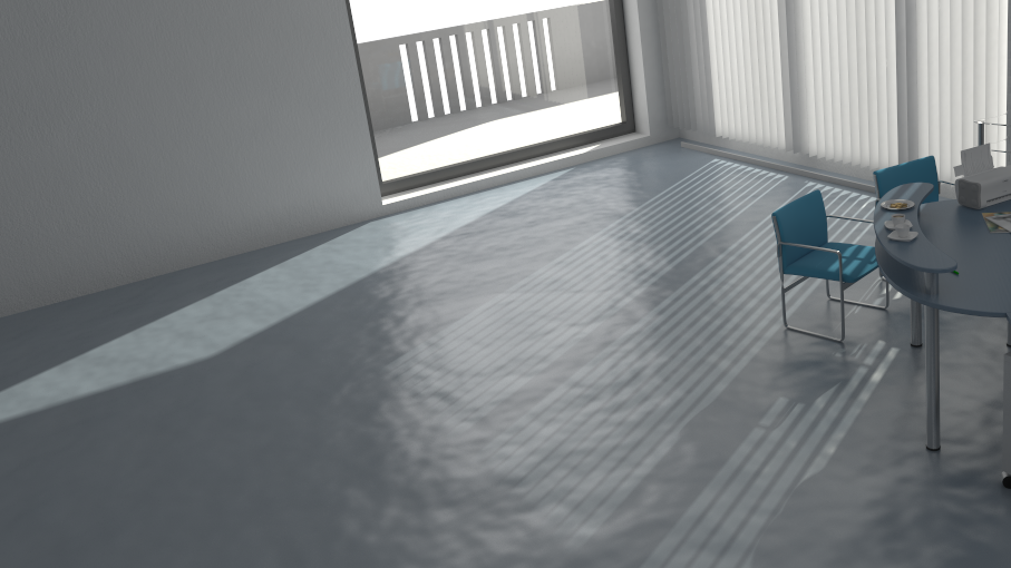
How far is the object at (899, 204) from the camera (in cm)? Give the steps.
Endpoints: (880, 205), (914, 205)
Physical size ≈ 16.9 cm
Size in the image = 914 - 880 = 34 px
Focal length ≈ 990 px
Distance from the camera = focal length × physical size / size in the image = 990 × 16.9 / 34 = 492.1 cm
